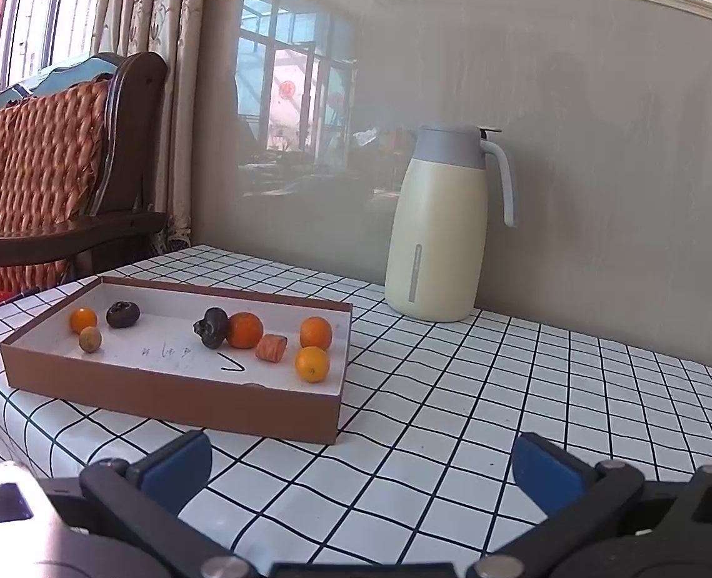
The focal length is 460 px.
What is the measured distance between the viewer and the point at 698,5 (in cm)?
47.4

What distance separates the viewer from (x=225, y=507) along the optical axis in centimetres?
27.7

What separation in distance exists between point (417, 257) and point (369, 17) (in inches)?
17.44

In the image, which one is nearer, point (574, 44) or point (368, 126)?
point (574, 44)

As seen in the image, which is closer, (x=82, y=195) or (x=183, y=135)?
(x=82, y=195)

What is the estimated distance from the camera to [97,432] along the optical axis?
0.329m

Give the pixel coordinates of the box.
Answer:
(169,395)

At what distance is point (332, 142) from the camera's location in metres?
0.794

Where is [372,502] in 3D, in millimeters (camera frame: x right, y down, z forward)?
(11, 146, 298)

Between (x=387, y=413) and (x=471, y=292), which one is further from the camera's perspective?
(x=471, y=292)

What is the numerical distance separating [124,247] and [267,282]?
0.336 meters

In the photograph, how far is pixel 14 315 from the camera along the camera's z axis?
1.659 ft

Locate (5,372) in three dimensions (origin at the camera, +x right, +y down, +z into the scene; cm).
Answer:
(-33.9, 7.2, 35.4)

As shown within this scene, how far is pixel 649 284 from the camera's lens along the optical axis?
61.4 centimetres

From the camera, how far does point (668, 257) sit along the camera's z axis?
593mm

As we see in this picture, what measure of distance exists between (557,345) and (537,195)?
229 mm

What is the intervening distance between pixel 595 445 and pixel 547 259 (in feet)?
1.196

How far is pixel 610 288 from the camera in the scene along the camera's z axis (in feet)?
2.112
